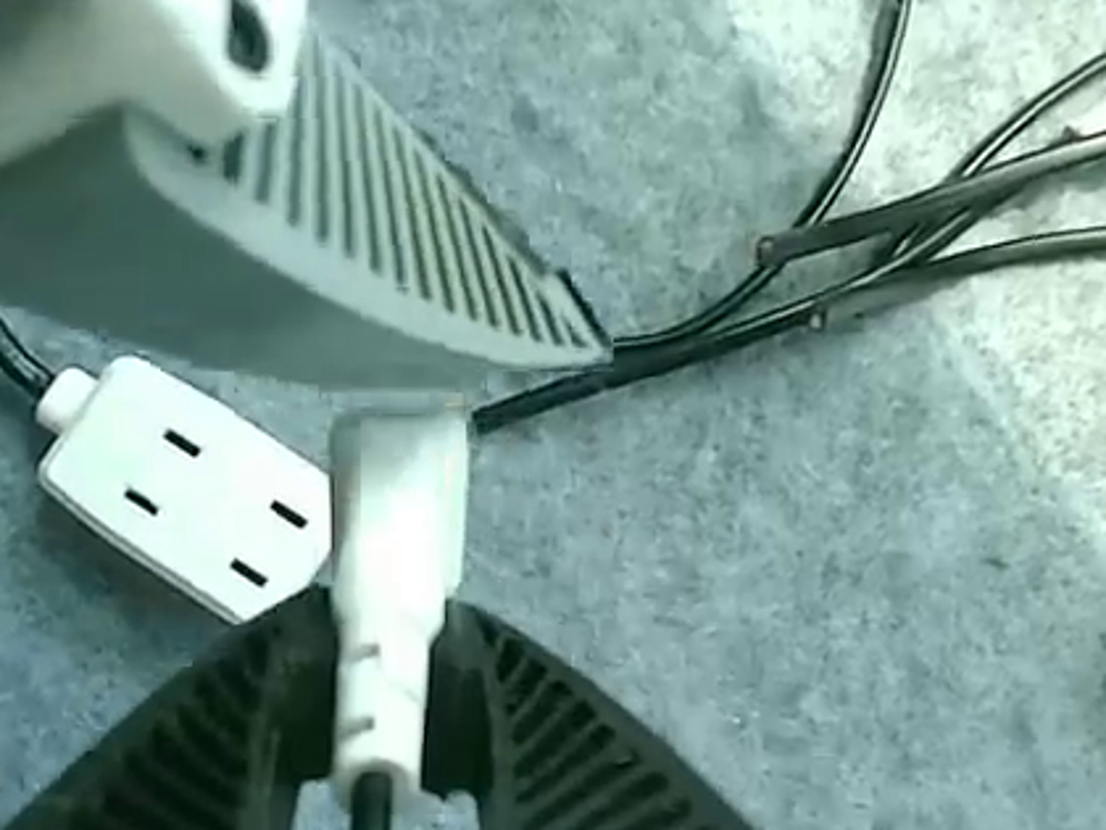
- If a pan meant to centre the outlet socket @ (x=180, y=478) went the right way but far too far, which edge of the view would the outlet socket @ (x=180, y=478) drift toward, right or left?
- right
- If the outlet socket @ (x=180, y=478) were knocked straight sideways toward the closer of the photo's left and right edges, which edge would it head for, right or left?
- left
